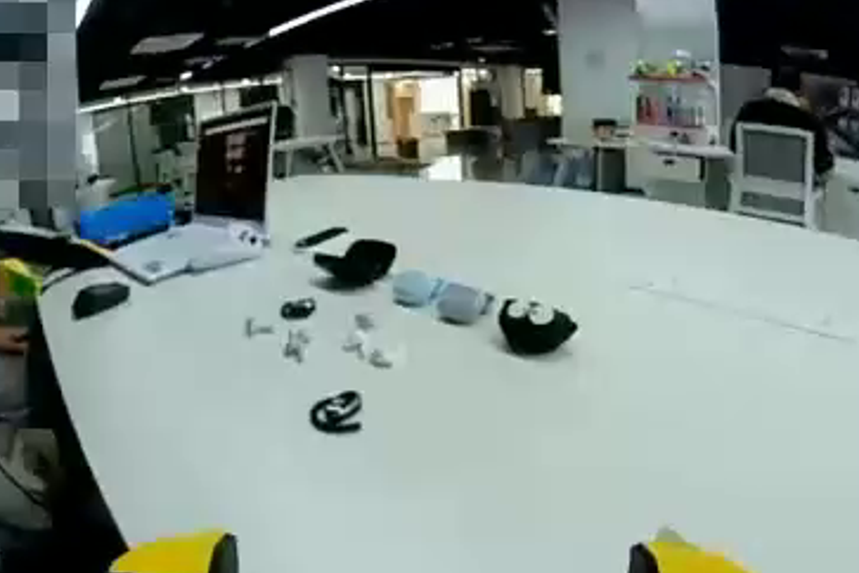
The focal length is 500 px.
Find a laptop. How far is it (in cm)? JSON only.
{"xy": [211, 216], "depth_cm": 98.6}
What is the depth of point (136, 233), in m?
1.063
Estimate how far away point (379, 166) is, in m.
5.143
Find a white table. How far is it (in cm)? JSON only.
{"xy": [838, 467], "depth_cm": 25.4}
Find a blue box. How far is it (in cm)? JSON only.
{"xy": [128, 214], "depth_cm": 111.1}
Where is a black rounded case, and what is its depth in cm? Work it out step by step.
Position in the image: (535, 330)
Edge pixels: (501, 325), (571, 334)
Size in the image = √((571 − 501)² + (334 − 325)²) = 71 px
True size ≈ 6.4 cm
Depth = focal length × true size ÷ size in the image = 500 × 6.4 ÷ 71 = 45.1 cm
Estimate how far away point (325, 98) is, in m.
5.300
